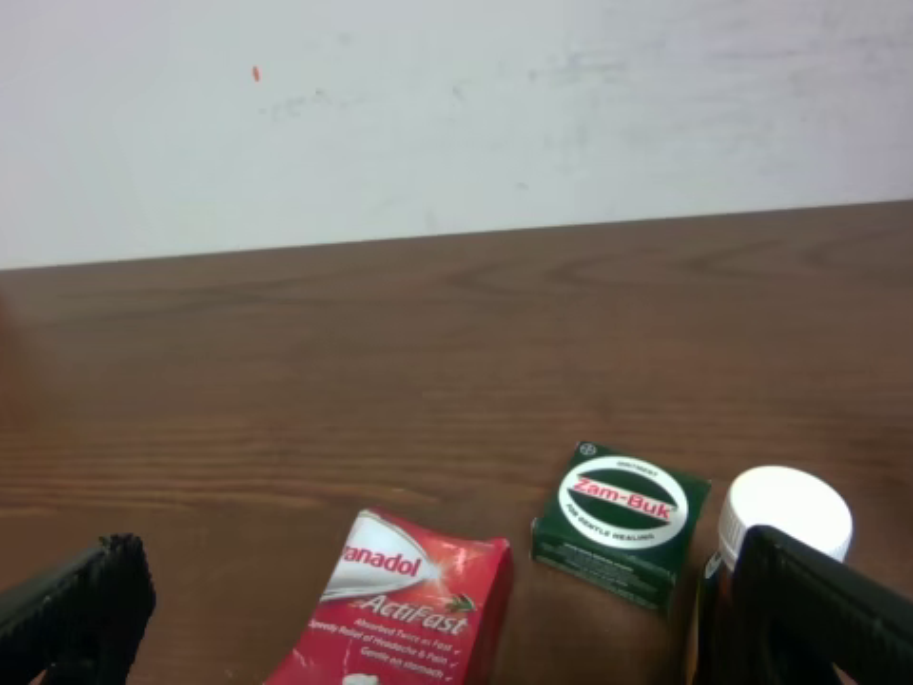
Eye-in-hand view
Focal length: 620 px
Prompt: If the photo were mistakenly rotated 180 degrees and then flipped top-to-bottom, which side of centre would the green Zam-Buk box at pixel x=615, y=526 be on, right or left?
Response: left

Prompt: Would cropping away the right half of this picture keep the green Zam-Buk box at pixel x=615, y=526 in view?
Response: no

